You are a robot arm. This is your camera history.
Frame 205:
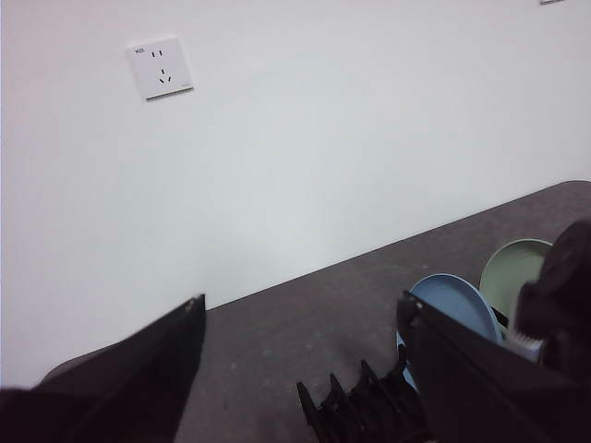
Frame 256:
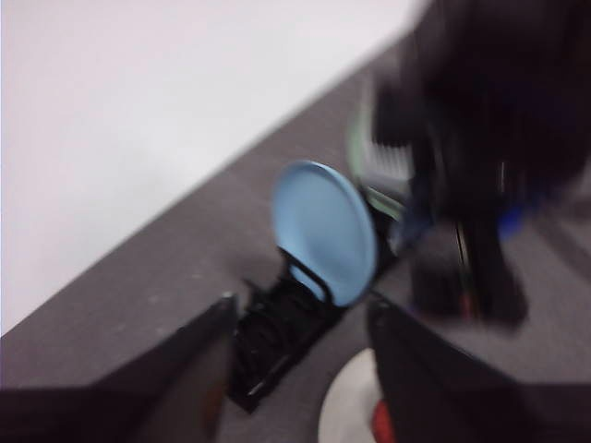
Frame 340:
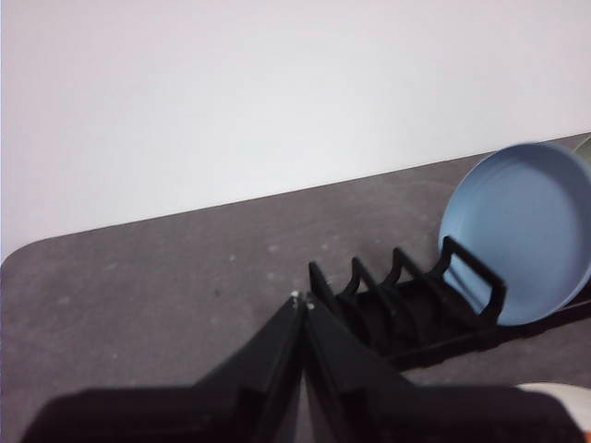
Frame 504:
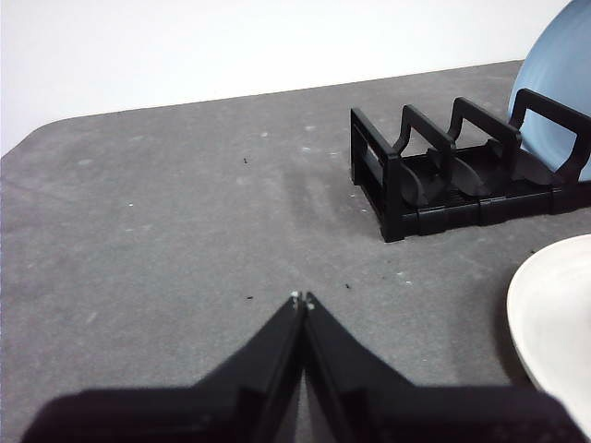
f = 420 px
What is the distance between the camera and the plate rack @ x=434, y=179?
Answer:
37.9cm from the camera.
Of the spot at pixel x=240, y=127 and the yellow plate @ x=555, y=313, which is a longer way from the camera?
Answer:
I'd go with the spot at pixel x=240, y=127.
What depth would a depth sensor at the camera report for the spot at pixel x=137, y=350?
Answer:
It's 27.5cm away.
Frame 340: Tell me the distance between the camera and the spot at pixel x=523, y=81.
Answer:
85.3cm from the camera.
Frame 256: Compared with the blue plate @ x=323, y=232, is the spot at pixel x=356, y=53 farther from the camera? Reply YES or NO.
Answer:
YES
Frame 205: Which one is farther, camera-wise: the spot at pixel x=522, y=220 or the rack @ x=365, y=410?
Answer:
The spot at pixel x=522, y=220 lies farther out.
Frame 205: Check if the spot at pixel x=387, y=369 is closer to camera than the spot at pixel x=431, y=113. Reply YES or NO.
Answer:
YES
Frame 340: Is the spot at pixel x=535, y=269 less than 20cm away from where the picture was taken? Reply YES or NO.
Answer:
NO
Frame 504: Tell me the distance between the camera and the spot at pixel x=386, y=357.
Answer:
About 25.4cm from the camera.
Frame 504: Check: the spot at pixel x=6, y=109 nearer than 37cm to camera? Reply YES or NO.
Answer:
NO
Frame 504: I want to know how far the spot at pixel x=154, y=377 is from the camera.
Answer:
Around 25.6cm.
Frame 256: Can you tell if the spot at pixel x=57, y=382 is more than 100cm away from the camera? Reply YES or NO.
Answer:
NO
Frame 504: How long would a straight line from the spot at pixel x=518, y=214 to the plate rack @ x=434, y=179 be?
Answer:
The distance is about 7.5cm.
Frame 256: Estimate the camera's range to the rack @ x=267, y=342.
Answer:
Close to 56.0cm.
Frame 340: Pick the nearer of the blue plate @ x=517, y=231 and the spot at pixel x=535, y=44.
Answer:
The blue plate @ x=517, y=231 is nearer.
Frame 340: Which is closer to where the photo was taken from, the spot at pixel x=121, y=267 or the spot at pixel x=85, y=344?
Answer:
The spot at pixel x=85, y=344 is nearer the lens.
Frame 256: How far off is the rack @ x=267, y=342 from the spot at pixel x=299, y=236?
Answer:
Close to 15.3cm.
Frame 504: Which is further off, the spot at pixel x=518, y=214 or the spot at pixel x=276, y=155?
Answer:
The more distant is the spot at pixel x=276, y=155.
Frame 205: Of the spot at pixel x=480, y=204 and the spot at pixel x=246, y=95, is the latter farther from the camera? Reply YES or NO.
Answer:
NO
